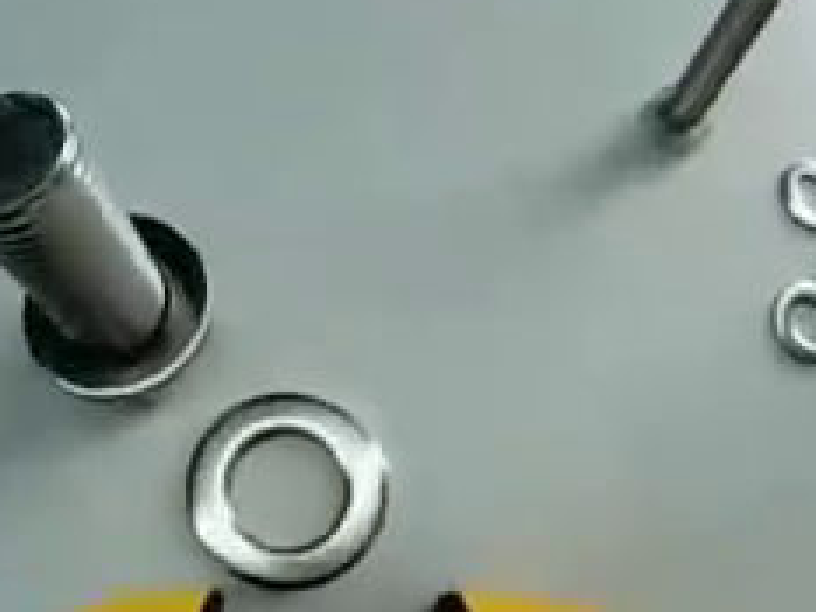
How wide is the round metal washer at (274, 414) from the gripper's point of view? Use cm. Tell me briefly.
To fit around the round metal washer at (274, 414), the fingers should spread 4 centimetres.

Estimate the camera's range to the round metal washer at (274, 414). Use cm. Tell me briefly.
The distance between the lens and the round metal washer at (274, 414) is 14 centimetres.

